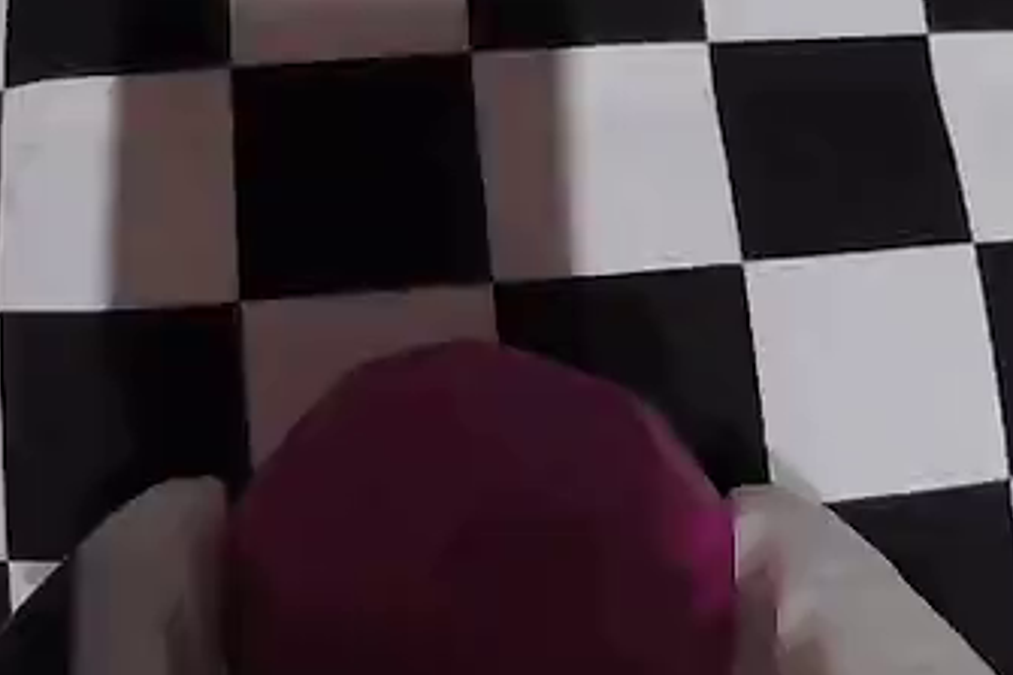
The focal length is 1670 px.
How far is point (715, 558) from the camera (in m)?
0.11
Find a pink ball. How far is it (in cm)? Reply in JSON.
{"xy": [482, 555], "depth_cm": 10.7}
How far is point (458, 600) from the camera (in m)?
0.11
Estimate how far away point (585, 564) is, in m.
0.11
